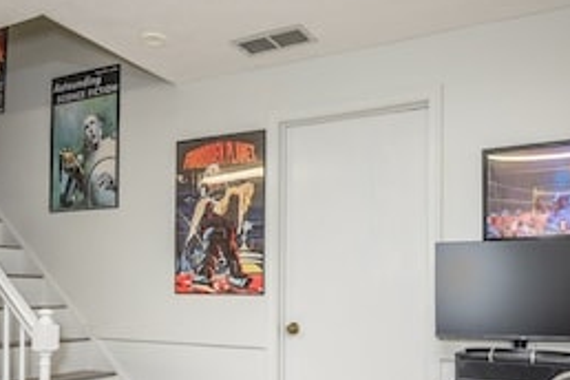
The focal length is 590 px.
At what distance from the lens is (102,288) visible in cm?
381

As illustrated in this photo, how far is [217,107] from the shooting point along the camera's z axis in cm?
361

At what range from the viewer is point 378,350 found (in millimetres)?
3058

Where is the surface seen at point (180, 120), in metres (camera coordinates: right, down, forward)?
(-0.65, -0.39, 3.70)

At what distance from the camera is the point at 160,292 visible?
3605 mm

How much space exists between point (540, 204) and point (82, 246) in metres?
2.79

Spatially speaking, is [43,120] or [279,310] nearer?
[279,310]

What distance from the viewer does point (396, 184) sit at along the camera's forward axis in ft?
10.3

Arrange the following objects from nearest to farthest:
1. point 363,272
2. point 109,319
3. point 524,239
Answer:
1. point 524,239
2. point 363,272
3. point 109,319

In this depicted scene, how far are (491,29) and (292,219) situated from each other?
1.38 m

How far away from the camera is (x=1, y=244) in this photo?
4.16 metres

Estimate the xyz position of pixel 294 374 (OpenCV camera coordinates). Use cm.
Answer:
(5, 107, 327)

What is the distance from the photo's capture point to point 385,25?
302 cm

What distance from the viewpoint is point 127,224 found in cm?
377

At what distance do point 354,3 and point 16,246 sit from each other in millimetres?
2902

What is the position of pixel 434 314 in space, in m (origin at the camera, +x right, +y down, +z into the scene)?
(0.73, 0.63, 2.86)

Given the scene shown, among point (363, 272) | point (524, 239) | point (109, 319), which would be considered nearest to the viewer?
point (524, 239)

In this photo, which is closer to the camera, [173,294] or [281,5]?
[281,5]

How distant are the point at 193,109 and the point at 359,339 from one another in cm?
169

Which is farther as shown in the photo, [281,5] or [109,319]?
[109,319]

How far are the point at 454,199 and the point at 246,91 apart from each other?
1358 millimetres

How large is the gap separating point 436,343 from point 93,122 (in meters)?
2.58

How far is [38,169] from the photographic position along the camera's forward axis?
413 cm
